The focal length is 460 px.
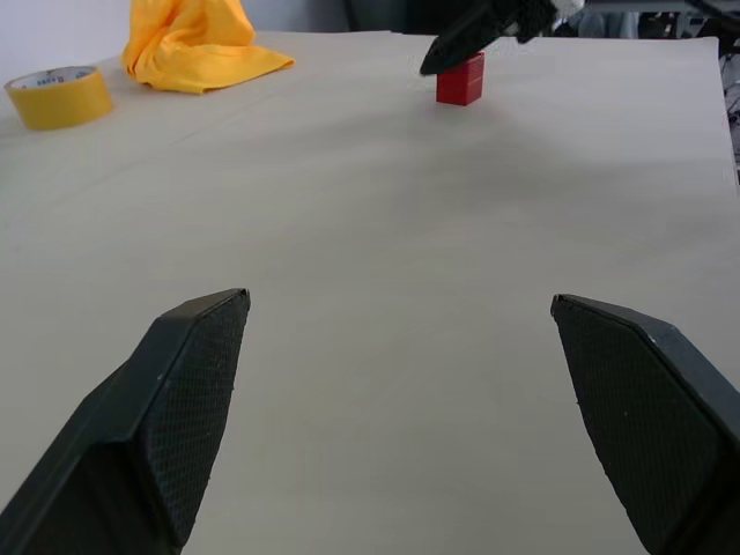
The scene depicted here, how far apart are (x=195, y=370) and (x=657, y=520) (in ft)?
0.237

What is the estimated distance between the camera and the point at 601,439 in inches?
3.13

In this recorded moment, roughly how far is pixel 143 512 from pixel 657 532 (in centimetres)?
7.3

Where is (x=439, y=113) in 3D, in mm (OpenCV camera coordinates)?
(65, -154, 422)

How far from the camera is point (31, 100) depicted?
0.471 meters

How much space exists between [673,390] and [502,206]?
0.750 ft

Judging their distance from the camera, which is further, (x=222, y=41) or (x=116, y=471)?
(x=222, y=41)

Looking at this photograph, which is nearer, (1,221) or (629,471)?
(629,471)

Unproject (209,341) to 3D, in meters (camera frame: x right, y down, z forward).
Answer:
(-0.027, 0.011, 0.078)

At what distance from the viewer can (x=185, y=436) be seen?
2.65 inches

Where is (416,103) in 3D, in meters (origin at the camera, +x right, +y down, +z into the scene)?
(0.047, -0.176, 0.454)

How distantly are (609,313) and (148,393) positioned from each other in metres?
0.077

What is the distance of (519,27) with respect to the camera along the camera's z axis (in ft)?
1.175

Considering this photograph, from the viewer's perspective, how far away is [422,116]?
16.59 inches

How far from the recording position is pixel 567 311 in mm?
98

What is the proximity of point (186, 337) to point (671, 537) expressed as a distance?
0.076 metres

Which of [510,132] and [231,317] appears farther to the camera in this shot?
[510,132]

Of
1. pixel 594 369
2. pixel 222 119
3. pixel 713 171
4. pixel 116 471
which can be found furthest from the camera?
pixel 222 119

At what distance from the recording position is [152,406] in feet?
0.195

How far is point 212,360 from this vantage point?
7.8 cm

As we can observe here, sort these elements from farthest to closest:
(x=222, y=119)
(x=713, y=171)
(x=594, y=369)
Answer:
(x=222, y=119) → (x=713, y=171) → (x=594, y=369)

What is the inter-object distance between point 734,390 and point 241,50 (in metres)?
0.650

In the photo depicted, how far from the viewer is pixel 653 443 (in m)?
0.067
